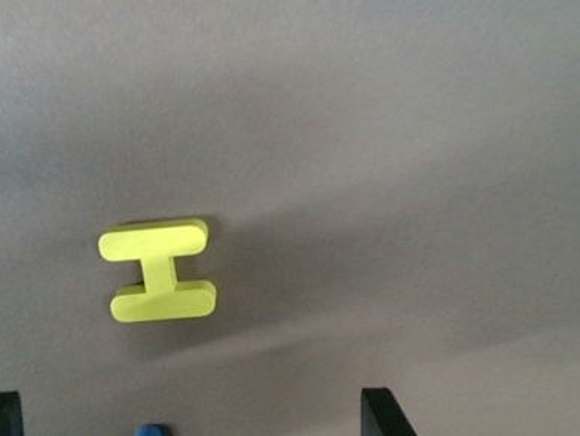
Question: Tell me: pixel [567, 296] or pixel [125, 119], which is nearer the camera?
Answer: pixel [125, 119]

Question: Tell me: pixel [414, 140] or pixel [579, 415], which is nearer the camera?
Answer: pixel [414, 140]

Question: What's the depth of pixel [21, 392] in this frame?
Answer: 19.0 centimeters

Question: How far away from the viewer does pixel [247, 345] sit?
Answer: 18.8 centimeters

Question: need distance pixel [21, 392] to pixel [125, 119]
Answer: 10.2 centimeters

